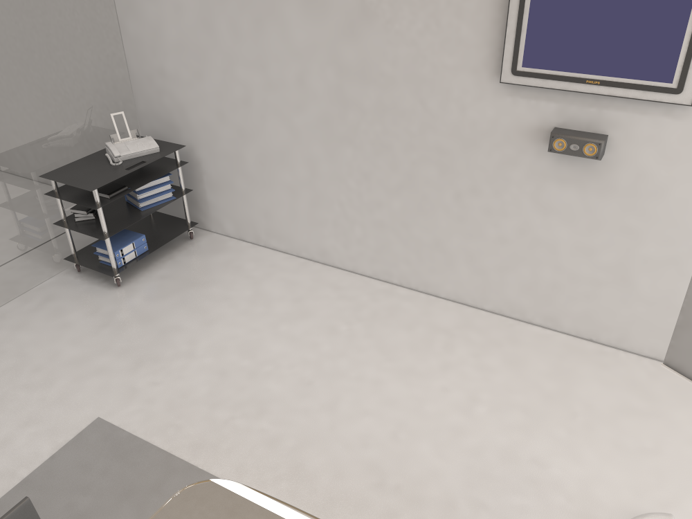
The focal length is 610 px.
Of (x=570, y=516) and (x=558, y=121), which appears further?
(x=558, y=121)

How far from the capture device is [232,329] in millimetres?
4337

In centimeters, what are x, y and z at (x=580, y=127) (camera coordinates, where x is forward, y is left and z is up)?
(354, -135, 76)

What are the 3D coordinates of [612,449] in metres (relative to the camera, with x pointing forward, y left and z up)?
(3.37, -1.46, -1.04)

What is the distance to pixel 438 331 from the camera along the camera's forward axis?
427 cm

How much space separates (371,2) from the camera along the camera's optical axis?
150 inches

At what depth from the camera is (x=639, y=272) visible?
12.4 feet

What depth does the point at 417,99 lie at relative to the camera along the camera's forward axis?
3.97 meters

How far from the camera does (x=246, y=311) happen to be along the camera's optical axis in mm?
4519

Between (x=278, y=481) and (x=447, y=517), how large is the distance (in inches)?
34.7

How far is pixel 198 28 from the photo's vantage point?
4569 mm

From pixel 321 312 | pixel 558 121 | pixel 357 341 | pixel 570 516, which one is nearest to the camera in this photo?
pixel 570 516

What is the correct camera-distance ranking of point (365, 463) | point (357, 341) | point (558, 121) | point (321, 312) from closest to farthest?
point (365, 463), point (558, 121), point (357, 341), point (321, 312)

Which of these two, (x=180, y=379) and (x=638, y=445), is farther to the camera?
(x=180, y=379)

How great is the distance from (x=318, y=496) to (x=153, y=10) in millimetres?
3734

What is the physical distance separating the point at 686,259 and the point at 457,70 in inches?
69.1

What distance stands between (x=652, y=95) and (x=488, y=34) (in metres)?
0.96

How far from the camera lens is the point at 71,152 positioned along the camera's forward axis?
4826mm

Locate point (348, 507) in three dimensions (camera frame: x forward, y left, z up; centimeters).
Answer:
(308, -1, -125)

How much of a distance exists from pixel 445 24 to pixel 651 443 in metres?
2.66

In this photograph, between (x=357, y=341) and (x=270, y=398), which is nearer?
(x=270, y=398)

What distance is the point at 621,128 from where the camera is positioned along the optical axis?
3436 millimetres

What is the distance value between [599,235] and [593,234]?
36mm
